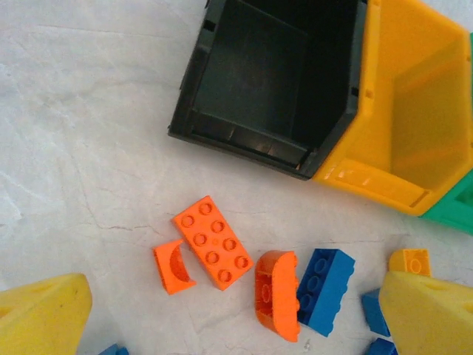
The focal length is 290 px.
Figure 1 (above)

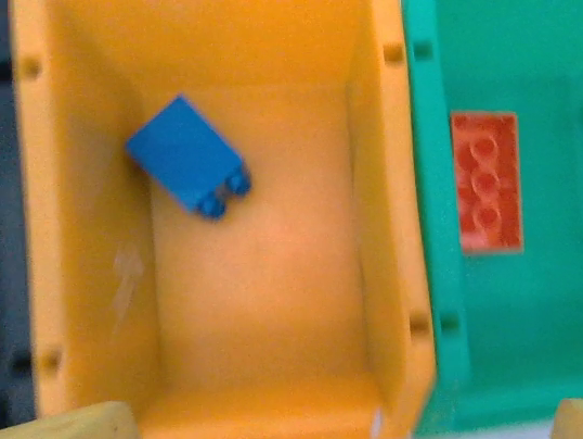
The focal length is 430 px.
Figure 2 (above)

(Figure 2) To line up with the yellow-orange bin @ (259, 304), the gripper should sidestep left.
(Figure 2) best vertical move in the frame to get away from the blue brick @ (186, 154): down
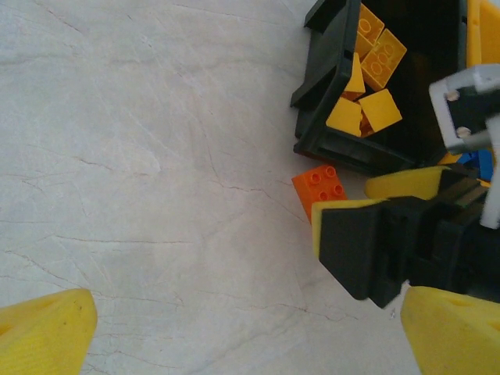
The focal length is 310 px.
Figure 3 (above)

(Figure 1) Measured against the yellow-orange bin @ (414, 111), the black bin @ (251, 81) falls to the left in the image.
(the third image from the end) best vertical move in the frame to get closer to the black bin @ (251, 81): up
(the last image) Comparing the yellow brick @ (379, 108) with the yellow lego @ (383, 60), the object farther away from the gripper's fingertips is the yellow lego.
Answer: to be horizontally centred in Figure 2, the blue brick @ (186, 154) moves right.
